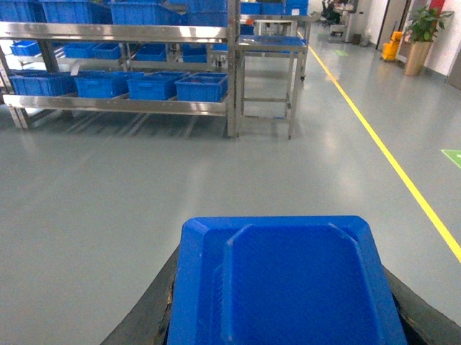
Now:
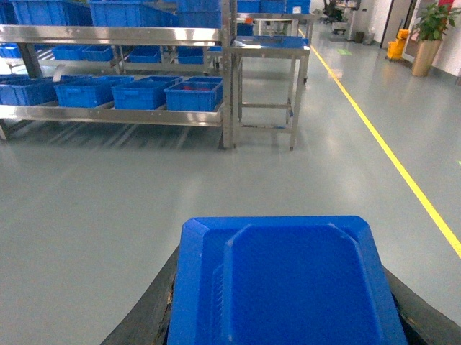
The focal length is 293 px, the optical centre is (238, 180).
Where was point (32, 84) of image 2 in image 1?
[53, 77]
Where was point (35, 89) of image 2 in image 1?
[57, 81]
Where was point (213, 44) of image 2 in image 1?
[219, 40]
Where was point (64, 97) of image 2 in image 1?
[83, 89]
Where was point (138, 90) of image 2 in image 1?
[151, 82]
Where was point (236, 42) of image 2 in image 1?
[240, 40]
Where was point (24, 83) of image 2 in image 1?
[46, 76]
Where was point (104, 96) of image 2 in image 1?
[120, 88]
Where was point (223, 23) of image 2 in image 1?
[229, 22]
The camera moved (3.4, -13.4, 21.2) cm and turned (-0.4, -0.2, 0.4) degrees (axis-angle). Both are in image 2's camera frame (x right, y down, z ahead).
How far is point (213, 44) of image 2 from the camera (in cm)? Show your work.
In image 1: (219, 40)
Lens distortion: small
Without the rotation = (219, 40) rotated by (0.4, 0.2, -0.4) degrees = (219, 38)
Shift in x = 219 - 213 = 6 px, too small to triangulate
Estimated depth ≈ 182.3 cm
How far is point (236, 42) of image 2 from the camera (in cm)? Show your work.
In image 1: (240, 40)
Lens distortion: small
Without the rotation = (240, 40) rotated by (0.4, 0.2, -0.4) degrees = (240, 37)
Shift in y = 37 - 42 = -5 px, too small to triangulate
Estimated depth ≈ 217.3 cm
